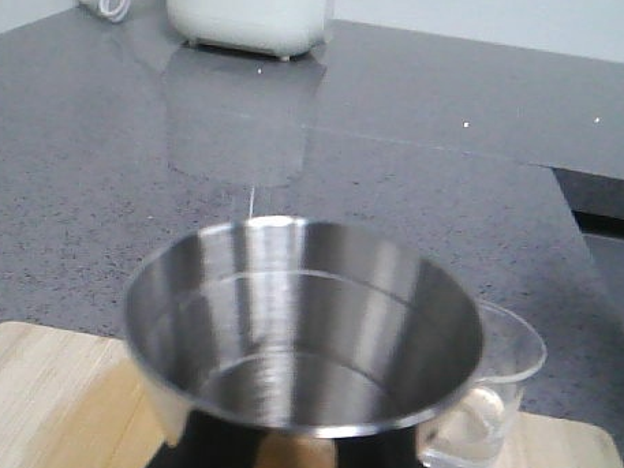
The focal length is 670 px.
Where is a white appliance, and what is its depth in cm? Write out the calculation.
Position in the image: (249, 14)
Endpoints: (169, 23), (329, 23)
Apparent size = 329 − 169 = 160 px
Real size ≈ 20.4 cm
Depth = focal length × real size / apparent size = 670 × 20.4 / 160 = 85.4 cm
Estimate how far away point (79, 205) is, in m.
0.46
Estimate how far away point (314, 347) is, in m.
0.11
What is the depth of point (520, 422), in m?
0.29
